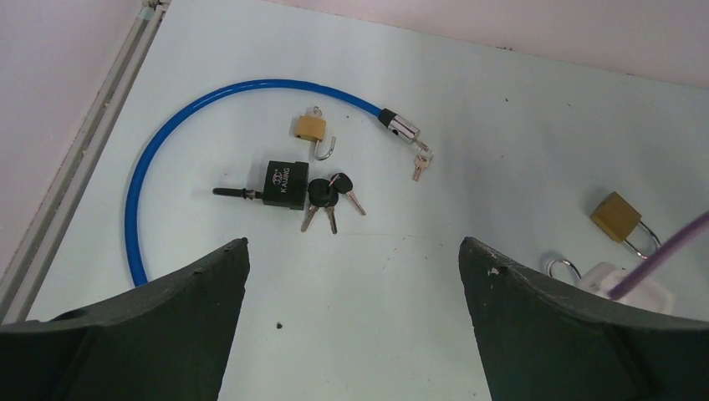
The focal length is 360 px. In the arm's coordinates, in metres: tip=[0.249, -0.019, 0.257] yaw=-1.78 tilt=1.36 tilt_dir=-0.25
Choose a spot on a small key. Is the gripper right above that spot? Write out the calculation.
Small key: at (421, 162)
Spot straight below the gripper: (314, 333)
Offset right in the image ≈ 0.134 m
Offset up in the image ≈ 0.224 m
Image right, in the arm's axes = (cos(yaw), sin(yaw)) = (cos(-1.78), sin(-1.78)) = (-0.208, -0.978)
Image up, in the arm's axes = (-sin(yaw), cos(yaw)) = (0.978, -0.208)
Move = offset right × image right + offset up × image up = 0.134 × (-0.208, -0.978) + 0.224 × (0.978, -0.208) = (0.191, -0.178) m
Goal = tip + move = (0.249, -0.019) + (0.191, -0.178) = (0.440, -0.197) m
Length of the move = √(0.191² + (-0.178)²) = 0.261 m
Lined up (within 0.02 m)? 0.261 ≥ 0.02, so no
